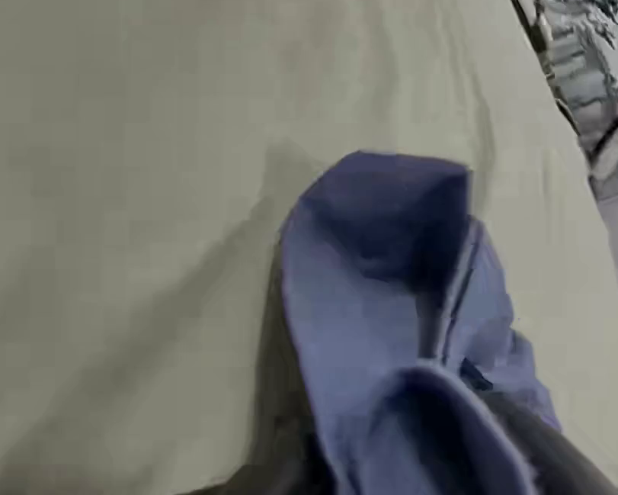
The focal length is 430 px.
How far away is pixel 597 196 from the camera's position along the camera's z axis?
303.0 centimetres

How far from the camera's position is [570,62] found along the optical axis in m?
3.38

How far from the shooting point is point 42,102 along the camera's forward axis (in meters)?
0.09

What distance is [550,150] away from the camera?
22.48 inches

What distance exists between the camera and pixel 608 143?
216.8 cm

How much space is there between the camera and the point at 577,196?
0.67 metres

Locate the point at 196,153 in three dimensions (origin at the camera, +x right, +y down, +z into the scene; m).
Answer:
(-0.033, -0.026, 0.123)

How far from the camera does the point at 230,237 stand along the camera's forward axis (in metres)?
0.13

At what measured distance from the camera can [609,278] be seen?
0.79m

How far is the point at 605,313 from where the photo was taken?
58.8 centimetres
